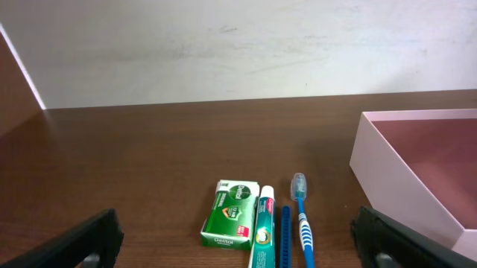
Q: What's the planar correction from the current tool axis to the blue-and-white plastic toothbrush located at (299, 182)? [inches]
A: It's 3.2 inches right and 5.1 inches down in the gripper's frame.
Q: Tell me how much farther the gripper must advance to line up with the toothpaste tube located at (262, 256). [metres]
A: It's 0.096 metres.
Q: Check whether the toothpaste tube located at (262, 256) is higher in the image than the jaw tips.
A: No.
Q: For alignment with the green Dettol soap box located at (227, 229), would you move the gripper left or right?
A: Left!
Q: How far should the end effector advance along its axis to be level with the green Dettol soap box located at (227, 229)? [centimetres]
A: Estimated 12.0 centimetres.
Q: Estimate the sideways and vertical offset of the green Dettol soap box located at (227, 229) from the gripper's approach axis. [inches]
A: In gripper coordinates, pointing the fingers straight at the green Dettol soap box located at (227, 229) calls for a shift of 0.5 inches left and 5.4 inches down.
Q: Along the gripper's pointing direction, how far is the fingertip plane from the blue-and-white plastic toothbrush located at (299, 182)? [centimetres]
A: I'd say 19.4 centimetres.
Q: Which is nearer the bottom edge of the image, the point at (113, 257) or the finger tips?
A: The point at (113, 257) is nearer the bottom of the image than the finger tips.
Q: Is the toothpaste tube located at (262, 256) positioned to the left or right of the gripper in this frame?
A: Looks like right.
